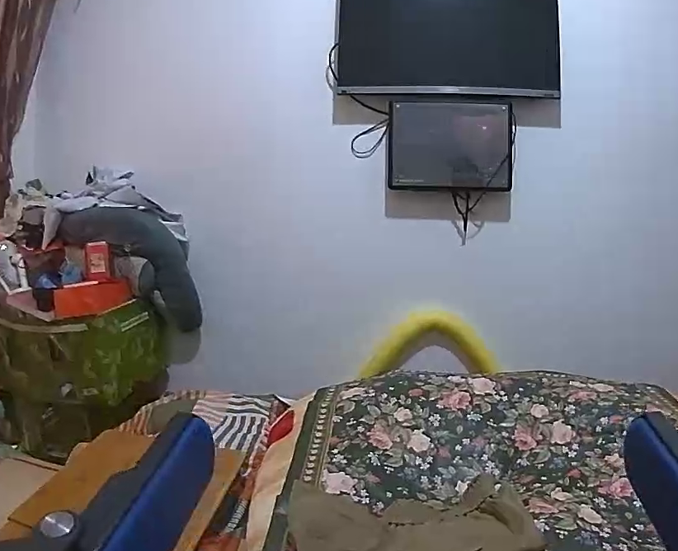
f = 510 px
**Question:** Need to know the nearer one: the spot at column 409, row 163 or the spot at column 370, row 466.
**Answer:** the spot at column 370, row 466

**Question:** checking depth order, the spot at column 393, row 470 or the spot at column 551, row 49 nearer the camera?
**Answer:** the spot at column 393, row 470

**Question:** The spot at column 27, row 343 vs the spot at column 110, row 54, which is nearer the lens?
**Answer:** the spot at column 27, row 343

**Question:** the depth at the spot at column 425, row 290?
**Answer:** approx. 5.6 feet

